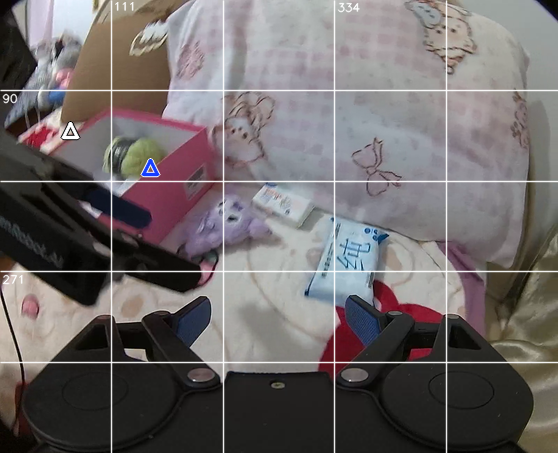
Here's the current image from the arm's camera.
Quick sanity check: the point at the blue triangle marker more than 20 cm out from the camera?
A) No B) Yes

B

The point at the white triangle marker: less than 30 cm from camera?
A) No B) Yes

A

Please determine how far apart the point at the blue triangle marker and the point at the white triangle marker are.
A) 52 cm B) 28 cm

A

